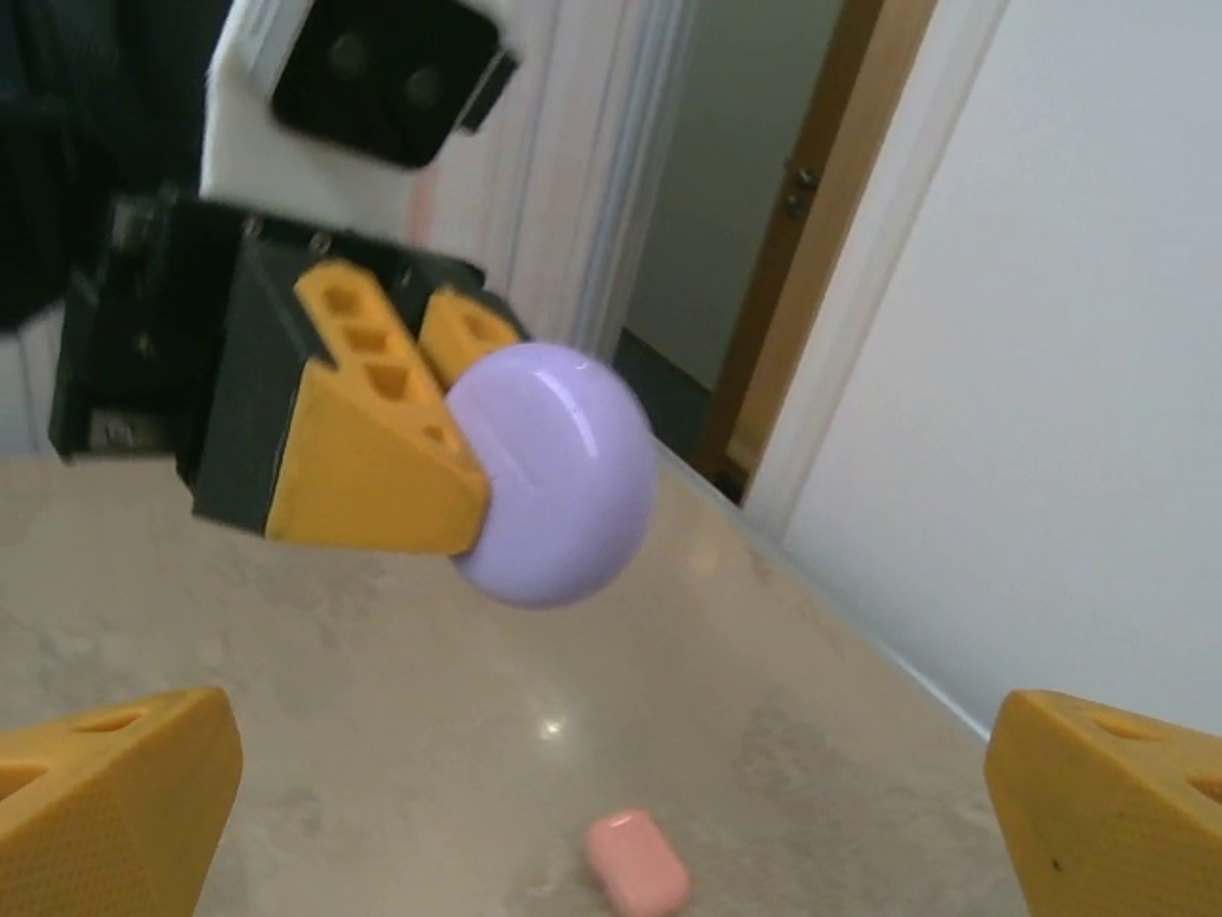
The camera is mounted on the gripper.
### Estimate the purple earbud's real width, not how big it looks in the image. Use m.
Somewhere near 0.030 m.

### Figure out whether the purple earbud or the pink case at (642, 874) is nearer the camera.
The purple earbud, I think.

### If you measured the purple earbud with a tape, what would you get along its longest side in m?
It measures roughly 0.047 m.

